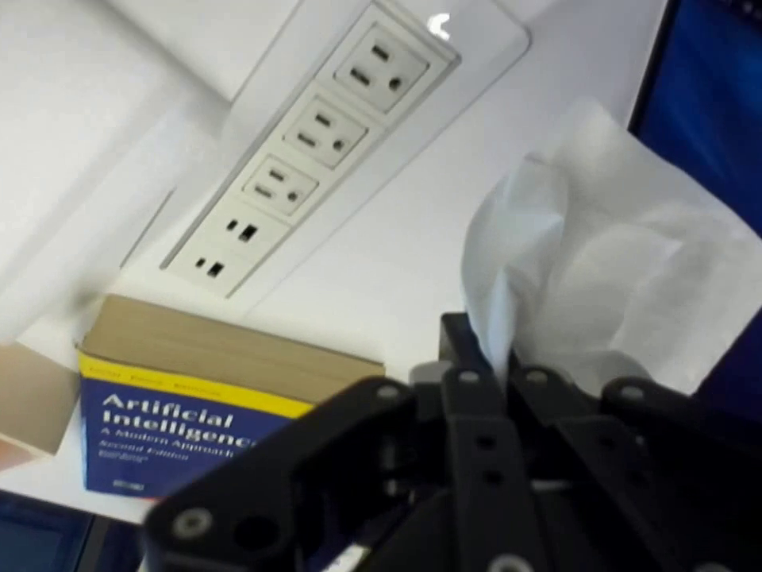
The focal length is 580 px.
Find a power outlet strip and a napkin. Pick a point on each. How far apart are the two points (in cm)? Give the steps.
Power outlet strip: pixel (309, 150), depth ≈ 26.2 cm
Napkin: pixel (612, 270), depth ≈ 15.7 cm
Difference in the image plane ≈ 10.8 cm
Depth difference = 26.2 - 15.7 = 10.5 cm
Total distance = sqrt(difference in the image plane^2 + depth difference^2) = sqrt(10.8^2 + 10.5^2) = 15.1 cm
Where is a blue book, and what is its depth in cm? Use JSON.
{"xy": [167, 444], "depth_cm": 41.2}
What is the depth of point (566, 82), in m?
0.232
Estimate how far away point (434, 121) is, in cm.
24.8
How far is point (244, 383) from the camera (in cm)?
34.9
